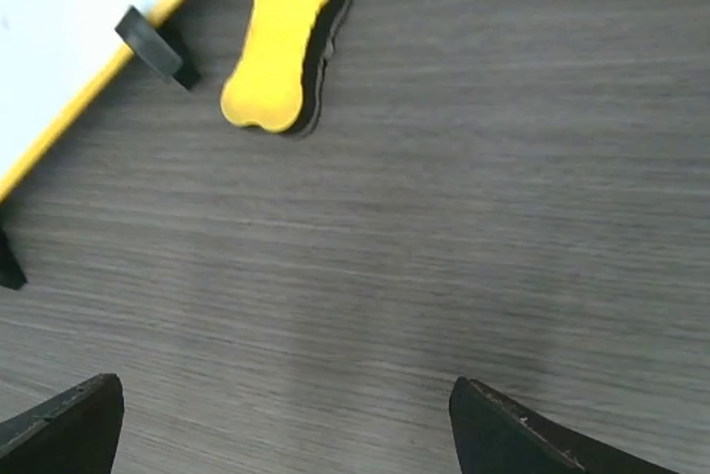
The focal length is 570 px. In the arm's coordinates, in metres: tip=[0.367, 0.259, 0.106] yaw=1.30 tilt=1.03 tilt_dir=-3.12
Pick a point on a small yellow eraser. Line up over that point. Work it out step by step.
Small yellow eraser: at (280, 50)
Spot straight below the gripper: (380, 385)
Gap right in the image ≈ -0.032 m
Gap up in the image ≈ 0.134 m
Image right, in the arm's axes = (cos(yaw), sin(yaw)) = (cos(1.30), sin(1.30)) = (0.267, 0.964)
Image up, in the arm's axes = (-sin(yaw), cos(yaw)) = (-0.964, 0.267)
Move = gap right · image right + gap up · image up = -0.032 · (0.267, 0.964) + 0.134 · (-0.964, 0.267) = (-0.138, 0.005) m
New position = tip + move = (0.367, 0.259) + (-0.138, 0.005) = (0.229, 0.264) m
Length of the move = √((-0.138)² + 0.005²) = 0.138 m
Lined up to begin with (within 0.02 m)? 0.138 ≥ 0.02, so no
